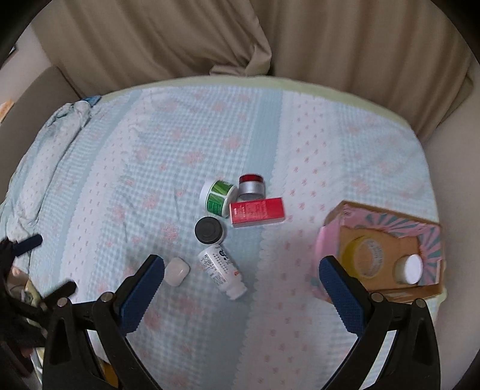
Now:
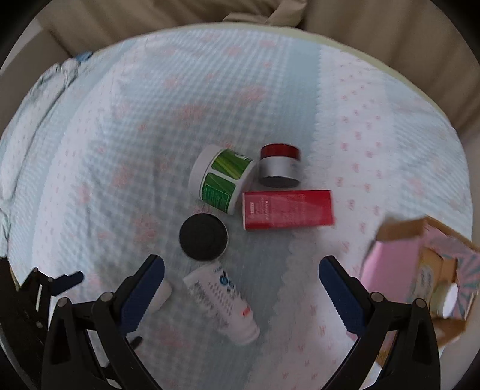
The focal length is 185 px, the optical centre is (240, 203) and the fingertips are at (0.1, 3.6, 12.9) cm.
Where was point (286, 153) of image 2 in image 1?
[253, 179]
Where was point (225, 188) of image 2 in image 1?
[219, 201]
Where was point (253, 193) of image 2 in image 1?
[235, 203]
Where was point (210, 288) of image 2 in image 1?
[213, 257]
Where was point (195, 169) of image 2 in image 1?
[202, 193]
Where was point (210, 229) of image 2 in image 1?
[212, 224]
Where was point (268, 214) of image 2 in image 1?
[244, 214]
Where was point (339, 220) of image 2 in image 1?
[293, 216]
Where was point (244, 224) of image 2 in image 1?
[231, 220]
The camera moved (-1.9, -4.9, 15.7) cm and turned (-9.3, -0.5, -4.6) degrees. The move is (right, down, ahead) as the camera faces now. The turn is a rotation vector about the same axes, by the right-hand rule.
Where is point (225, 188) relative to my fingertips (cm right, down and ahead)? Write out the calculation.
Same point in image 1: (219, 201)
Lens distortion: small
Without the rotation = (219, 201) rotated by (9.3, 0.5, 4.6) degrees = (222, 169)
Shift in y = 169 - 188 = -19 px
Pixels from centre = 169 - 203 = -34 px
Depth = (focal length * move down - pixels from centre * move ahead) / shift = (185 * (-4.9) - (-34) * 15.7) / (-19) = (-906.5 - (-533.8)) / (-19) = -372.7 / (-19) = 19.6 cm
Right of the camera = (x - centre x) * depth / focal length = (225 - 240) * 19.6 / 185 = -1.6 cm
Down from the camera = (y - centre y) * depth / focal length = (188 - 203) * 19.6 / 185 = -1.6 cm
Offset = (right, down, depth) - fingertips = (-1.6, -1.6, 19.6) - (0.1, 3.6, 12.9) = (-1.7, -5.2, 6.7) cm
Between the fingers? no
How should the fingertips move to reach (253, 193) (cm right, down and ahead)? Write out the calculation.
Same point in image 1: (235, 203)
Lens distortion: small
Without the rotation = (235, 203) rotated by (9.3, 0.5, 4.6) degrees = (238, 172)
Shift in y = 172 - 193 = -21 px
Pixels from centre = 172 - 203 = -31 px
Depth = (focal length * move down - pixels from centre * move ahead) / shift = (185 * (-4.9) - (-31) * 15.7) / (-21) = (-906.5 - (-486.7)) / (-21) = -419.8 / (-21) = 20.0 cm
Right of the camera = (x - centre x) * depth / focal length = (253 - 240) * 20.0 / 185 = 1.4 cm
Down from the camera = (y - centre y) * depth / focal length = (193 - 203) * 20.0 / 185 = -1.1 cm
Offset = (right, down, depth) - fingertips = (1.4, -1.1, 20.0) - (0.1, 3.6, 12.9) = (1.3, -4.7, 7.1) cm
Between the fingers? no
